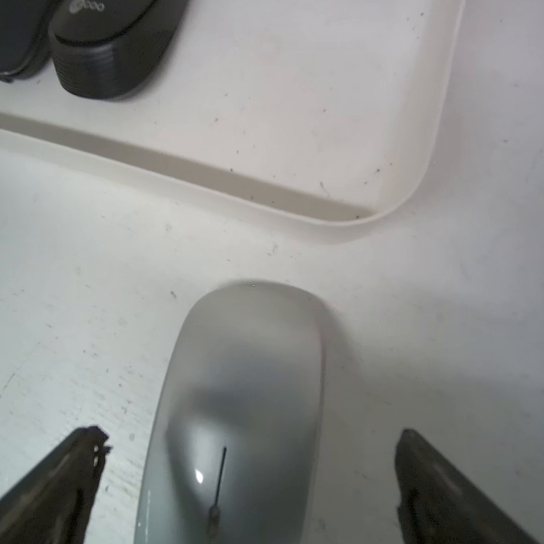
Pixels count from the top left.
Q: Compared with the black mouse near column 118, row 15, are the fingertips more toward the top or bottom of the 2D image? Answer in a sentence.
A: The fingertips are nearer the bottom of the 2D image than the black mouse near column 118, row 15.
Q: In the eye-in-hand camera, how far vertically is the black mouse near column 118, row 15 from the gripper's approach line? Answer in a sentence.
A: The gripper's vertical error to the black mouse near column 118, row 15, expressed in its own frame, is 11.1 cm up.
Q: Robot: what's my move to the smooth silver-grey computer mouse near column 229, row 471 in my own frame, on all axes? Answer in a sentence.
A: The displacement from the fingertips to the smooth silver-grey computer mouse near column 229, row 471 in the end-effector frame is 0.3 cm to the left, 1.4 cm down and 0.3 cm forward.
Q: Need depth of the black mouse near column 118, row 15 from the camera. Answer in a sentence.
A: Along the camera's viewing axis, the black mouse near column 118, row 15 is 16.1 cm out.
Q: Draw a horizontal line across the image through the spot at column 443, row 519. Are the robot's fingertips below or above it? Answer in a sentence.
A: In the image, the robot's fingertips are above the spot at column 443, row 519.
